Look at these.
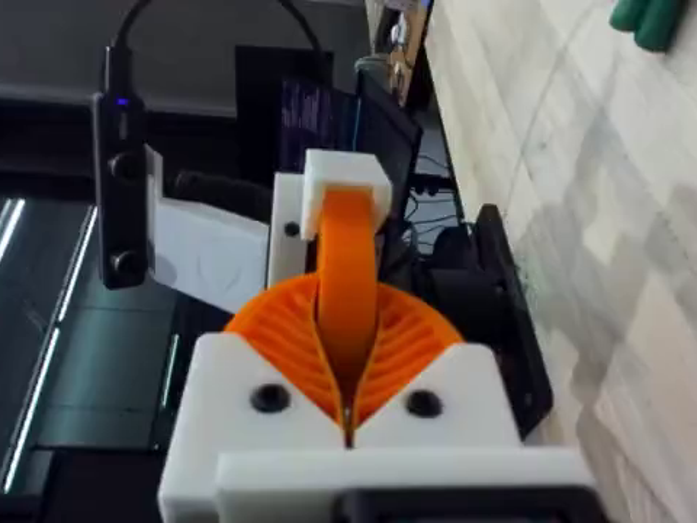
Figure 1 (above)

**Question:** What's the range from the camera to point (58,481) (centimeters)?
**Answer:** Roughly 163 cm.

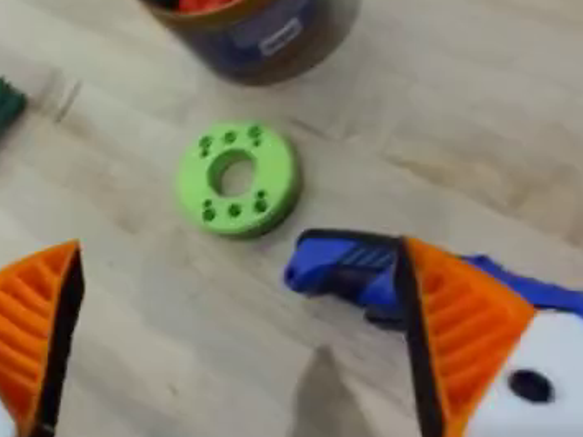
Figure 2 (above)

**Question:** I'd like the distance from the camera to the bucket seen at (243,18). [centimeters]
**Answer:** Roughly 39 cm.

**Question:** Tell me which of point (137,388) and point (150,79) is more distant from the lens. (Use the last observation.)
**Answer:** Point (150,79).

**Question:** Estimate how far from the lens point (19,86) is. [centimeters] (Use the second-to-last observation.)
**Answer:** Roughly 306 cm.

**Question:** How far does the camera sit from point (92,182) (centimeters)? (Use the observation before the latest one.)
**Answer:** Roughly 306 cm.

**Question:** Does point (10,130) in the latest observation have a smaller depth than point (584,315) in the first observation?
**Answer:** No.

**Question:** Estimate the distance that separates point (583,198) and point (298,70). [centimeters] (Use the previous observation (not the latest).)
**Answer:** Roughly 169 cm.

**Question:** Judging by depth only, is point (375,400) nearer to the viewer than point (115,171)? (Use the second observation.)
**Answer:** Yes.

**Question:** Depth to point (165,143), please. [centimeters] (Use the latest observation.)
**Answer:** Roughly 47 cm.

